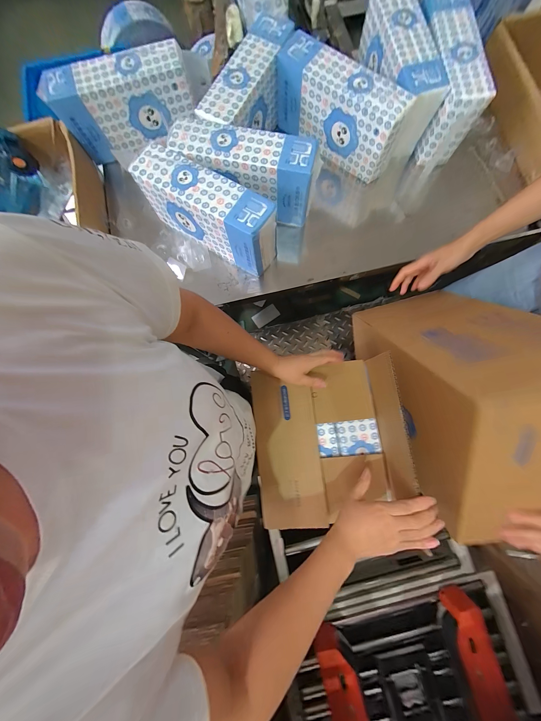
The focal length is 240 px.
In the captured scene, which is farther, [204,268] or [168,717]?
[204,268]

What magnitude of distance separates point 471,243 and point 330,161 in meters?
0.452

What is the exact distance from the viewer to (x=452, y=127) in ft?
1.832

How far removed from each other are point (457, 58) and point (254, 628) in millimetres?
1136

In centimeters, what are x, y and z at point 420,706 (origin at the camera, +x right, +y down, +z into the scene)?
(41.6, 96.0, 68.9)

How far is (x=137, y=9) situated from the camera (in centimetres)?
116.0

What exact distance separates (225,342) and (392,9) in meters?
0.933

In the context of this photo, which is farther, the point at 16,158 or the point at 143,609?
the point at 16,158

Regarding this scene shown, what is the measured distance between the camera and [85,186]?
0.713 metres

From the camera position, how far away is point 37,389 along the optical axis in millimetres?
156

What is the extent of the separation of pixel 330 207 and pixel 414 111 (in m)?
0.275

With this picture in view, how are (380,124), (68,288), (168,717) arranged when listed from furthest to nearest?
1. (380,124)
2. (168,717)
3. (68,288)

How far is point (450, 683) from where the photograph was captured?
69.9cm

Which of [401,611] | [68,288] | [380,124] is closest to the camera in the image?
[68,288]

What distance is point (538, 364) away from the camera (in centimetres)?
33.2

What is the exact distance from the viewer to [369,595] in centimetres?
75.8

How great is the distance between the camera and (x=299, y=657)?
30.4 cm

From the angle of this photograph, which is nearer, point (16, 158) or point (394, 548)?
point (394, 548)

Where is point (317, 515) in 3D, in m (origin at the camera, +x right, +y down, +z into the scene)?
(0.094, 0.307, 0.488)

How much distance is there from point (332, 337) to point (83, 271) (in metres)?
0.798

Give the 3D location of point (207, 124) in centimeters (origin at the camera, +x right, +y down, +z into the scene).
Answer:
(-13.4, -50.5, 51.2)

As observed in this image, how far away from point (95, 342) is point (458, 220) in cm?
100.3

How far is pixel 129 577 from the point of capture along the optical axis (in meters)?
0.180
